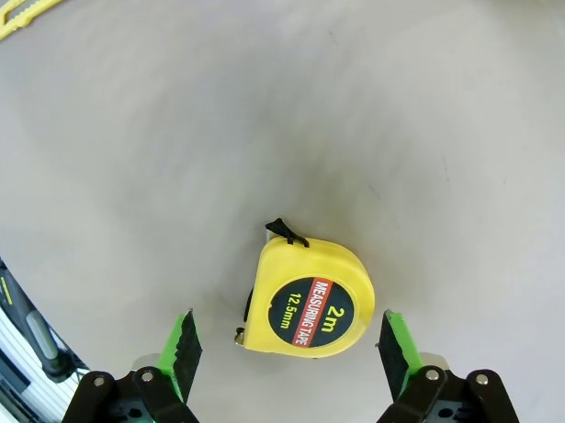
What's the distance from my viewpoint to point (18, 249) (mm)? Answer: 175 mm.
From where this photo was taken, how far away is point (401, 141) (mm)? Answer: 142 mm.
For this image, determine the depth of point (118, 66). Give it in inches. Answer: 5.5 in.
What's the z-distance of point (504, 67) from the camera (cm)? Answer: 12.6 cm.
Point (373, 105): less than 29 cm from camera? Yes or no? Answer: Yes.
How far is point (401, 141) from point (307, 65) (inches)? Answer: 2.1 in.
